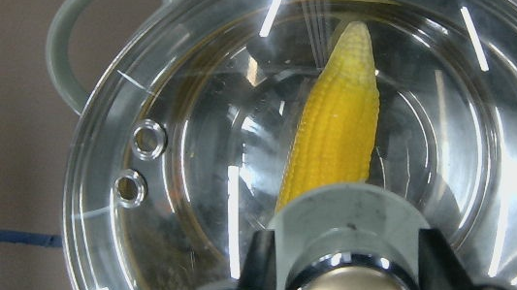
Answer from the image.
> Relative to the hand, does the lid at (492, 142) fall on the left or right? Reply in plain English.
Right, no doubt.
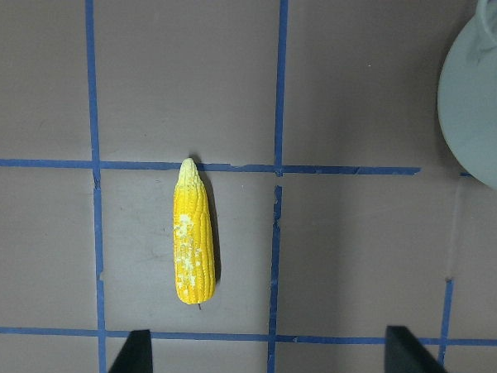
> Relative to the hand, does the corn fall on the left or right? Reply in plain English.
Left, no doubt.
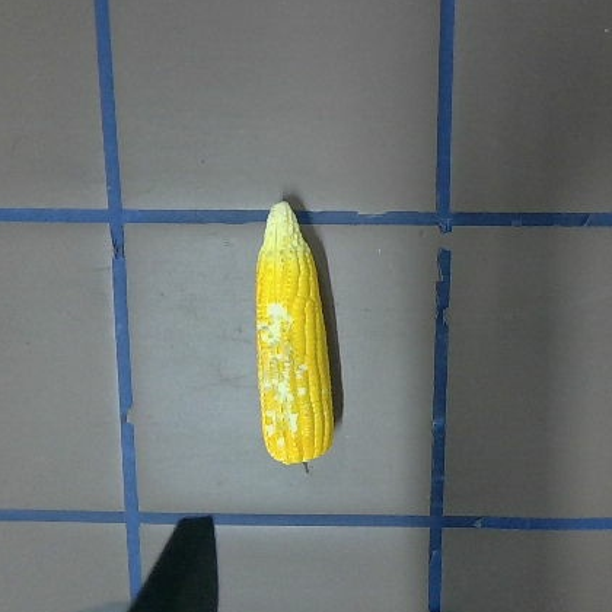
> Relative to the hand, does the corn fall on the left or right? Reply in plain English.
Left, no doubt.
